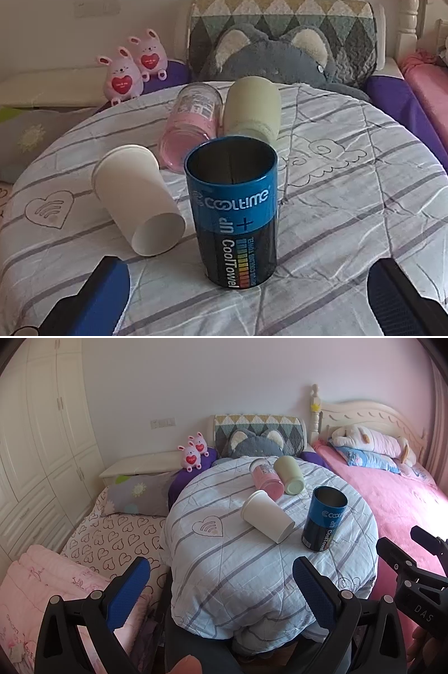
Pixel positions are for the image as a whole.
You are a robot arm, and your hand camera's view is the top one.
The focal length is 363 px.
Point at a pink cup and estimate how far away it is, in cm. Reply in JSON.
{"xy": [192, 119], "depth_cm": 41.3}
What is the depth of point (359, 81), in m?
1.16
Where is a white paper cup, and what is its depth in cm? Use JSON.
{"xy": [136, 198], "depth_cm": 30.7}
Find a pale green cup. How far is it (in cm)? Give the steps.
Location: (254, 113)
Edge pixels: (224, 103), (281, 114)
Span in the image = sqrt((281 - 224)^2 + (114 - 103)^2) = 58 px
True span ≈ 7.4 cm
Distance = focal length * true span / span in the image = 363 * 7.4 / 58 = 46.3 cm
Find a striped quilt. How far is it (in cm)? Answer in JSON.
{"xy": [312, 189], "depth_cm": 39.6}
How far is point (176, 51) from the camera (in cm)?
127.0
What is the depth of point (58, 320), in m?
0.08
